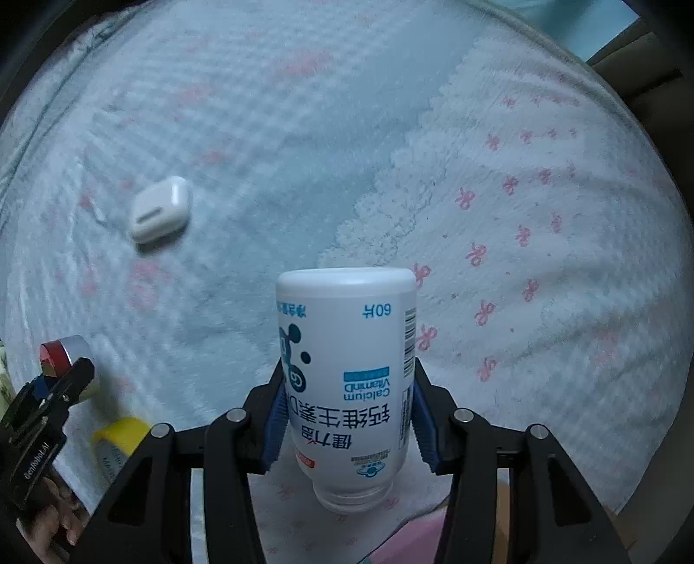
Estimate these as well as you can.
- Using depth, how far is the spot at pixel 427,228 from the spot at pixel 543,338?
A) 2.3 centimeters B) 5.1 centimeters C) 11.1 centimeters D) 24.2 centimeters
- C)
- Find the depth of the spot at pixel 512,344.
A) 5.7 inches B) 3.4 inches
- A)
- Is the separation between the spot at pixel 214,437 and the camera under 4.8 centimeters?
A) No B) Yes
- A)
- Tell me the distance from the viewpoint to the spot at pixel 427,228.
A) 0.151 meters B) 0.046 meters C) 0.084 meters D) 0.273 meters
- A)
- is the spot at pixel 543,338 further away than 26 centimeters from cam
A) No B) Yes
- A)
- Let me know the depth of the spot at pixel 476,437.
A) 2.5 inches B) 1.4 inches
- A)
